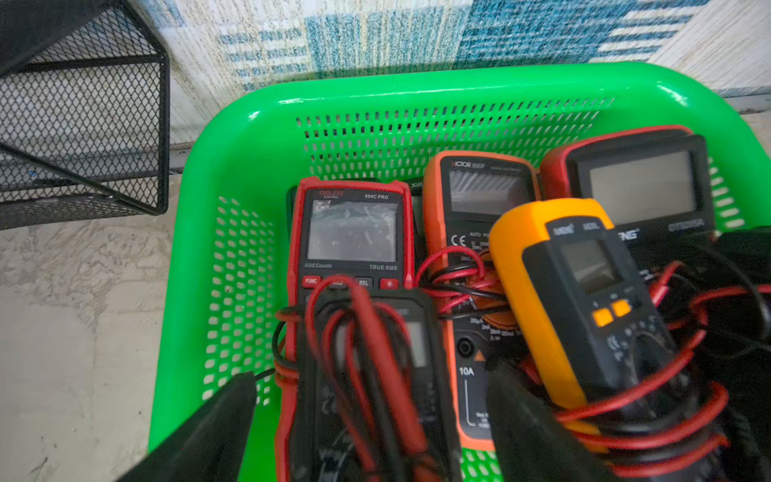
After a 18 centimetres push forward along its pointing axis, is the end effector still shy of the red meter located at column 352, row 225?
no
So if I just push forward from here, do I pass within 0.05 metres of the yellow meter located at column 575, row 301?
no
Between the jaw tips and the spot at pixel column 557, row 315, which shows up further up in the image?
the spot at pixel column 557, row 315
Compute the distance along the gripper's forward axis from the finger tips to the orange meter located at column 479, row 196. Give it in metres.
0.105 metres
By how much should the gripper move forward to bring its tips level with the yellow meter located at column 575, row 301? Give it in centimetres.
2.0 centimetres
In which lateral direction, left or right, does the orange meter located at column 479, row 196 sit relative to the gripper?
right
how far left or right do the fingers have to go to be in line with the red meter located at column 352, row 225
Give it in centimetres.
left: 1.3 centimetres
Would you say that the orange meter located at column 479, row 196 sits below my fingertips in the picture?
no
